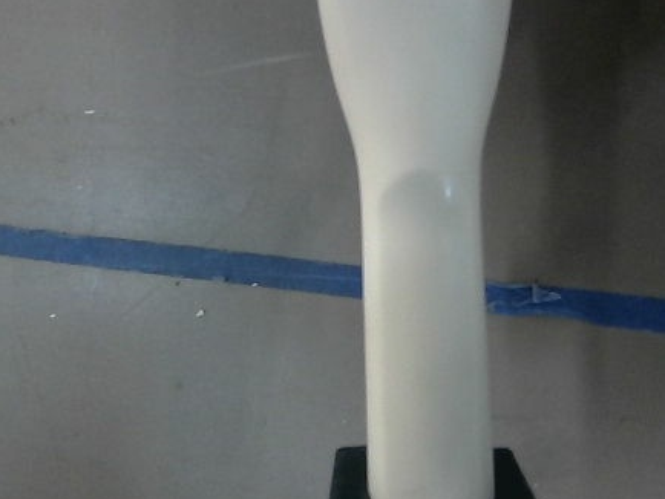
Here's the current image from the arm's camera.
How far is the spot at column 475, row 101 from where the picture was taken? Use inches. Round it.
5 in
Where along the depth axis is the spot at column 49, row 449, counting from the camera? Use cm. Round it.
24 cm
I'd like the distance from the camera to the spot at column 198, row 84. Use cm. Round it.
21 cm
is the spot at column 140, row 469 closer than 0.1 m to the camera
no
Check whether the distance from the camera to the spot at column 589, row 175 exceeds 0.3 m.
no
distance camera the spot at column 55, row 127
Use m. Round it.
0.22 m
